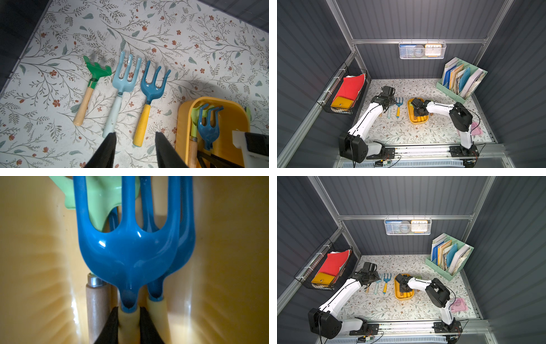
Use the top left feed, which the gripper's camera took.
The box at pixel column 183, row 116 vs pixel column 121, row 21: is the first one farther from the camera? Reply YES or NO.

NO

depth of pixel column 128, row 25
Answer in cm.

29.5

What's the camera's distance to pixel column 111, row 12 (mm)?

294

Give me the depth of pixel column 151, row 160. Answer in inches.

10.0

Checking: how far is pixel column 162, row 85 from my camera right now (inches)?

11.0

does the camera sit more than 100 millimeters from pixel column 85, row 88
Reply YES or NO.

YES

